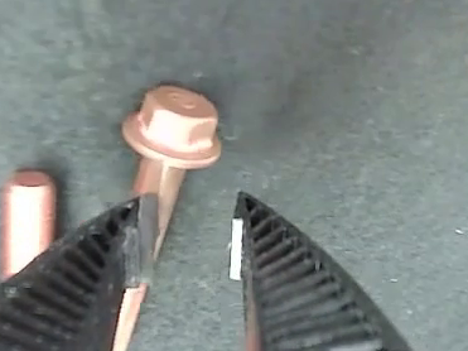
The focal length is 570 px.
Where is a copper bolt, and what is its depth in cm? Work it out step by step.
Pixel: (28, 200)
Edges: (4, 223), (53, 223)
Size in the image = 53 − 4 = 49 px
Actual size ≈ 1.1 cm
Distance = focal length × actual size ÷ size in the image = 570 × 1.1 ÷ 49 = 12.8 cm
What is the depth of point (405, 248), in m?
0.201
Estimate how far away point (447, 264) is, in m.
0.215
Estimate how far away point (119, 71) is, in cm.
12.9
